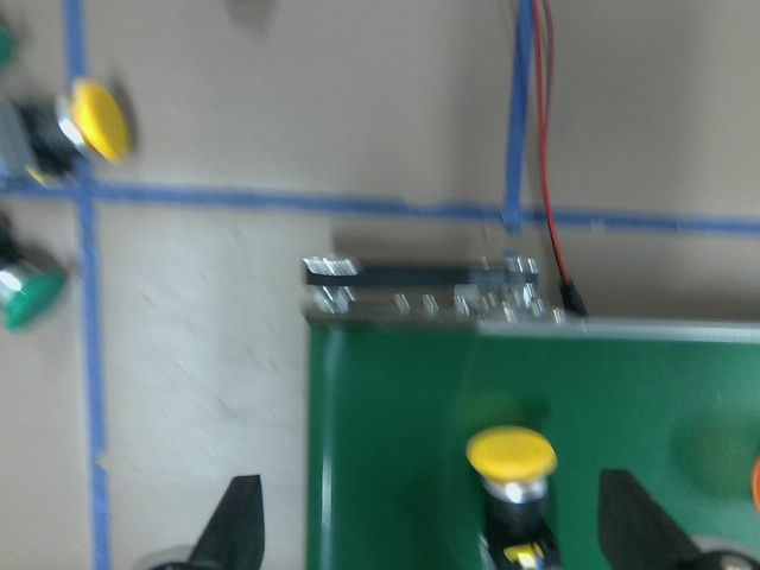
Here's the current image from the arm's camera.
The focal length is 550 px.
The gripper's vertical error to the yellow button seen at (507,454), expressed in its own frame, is 4 centimetres down.
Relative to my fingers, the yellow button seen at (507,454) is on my right.
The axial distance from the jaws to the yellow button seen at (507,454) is 10 centimetres.
